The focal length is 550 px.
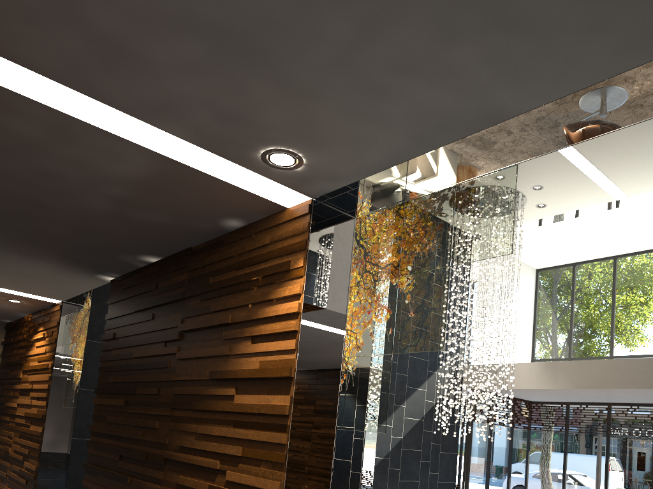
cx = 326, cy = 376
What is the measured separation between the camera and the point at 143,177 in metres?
2.75

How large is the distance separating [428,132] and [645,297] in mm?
10844

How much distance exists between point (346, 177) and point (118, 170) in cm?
113

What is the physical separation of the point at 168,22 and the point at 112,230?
2.14 metres

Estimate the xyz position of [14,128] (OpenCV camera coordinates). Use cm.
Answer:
(-135, -108, 239)

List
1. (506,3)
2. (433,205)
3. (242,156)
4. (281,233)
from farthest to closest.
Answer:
1. (433,205)
2. (281,233)
3. (242,156)
4. (506,3)

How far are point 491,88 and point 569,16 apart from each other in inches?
13.7

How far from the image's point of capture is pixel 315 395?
2.80 meters

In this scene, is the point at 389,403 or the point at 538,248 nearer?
the point at 389,403

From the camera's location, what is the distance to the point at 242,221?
10.6ft

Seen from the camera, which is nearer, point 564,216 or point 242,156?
point 242,156

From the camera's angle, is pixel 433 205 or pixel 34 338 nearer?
pixel 433 205

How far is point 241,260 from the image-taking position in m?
3.25

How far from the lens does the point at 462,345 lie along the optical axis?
31.5ft

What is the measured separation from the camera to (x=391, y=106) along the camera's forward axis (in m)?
1.97

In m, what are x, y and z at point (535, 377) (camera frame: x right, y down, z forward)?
(3.85, 0.02, 10.14)

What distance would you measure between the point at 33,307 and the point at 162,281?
3.49 metres

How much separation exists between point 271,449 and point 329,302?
82cm

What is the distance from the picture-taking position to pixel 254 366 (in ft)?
9.76

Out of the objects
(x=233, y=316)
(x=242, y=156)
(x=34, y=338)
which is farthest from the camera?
(x=34, y=338)

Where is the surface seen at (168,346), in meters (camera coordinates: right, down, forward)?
(-1.11, -0.21, 3.85)

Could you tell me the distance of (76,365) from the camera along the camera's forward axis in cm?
616

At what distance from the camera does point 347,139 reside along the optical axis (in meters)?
2.22
